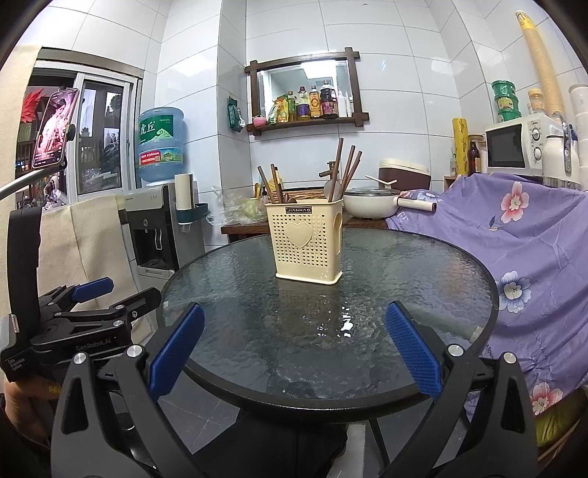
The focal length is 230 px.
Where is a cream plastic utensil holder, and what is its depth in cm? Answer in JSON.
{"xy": [305, 229], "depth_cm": 41.4}
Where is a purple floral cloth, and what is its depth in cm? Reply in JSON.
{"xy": [487, 223], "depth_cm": 63.8}
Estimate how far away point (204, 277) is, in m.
0.505
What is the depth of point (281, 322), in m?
0.322
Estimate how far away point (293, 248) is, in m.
0.440
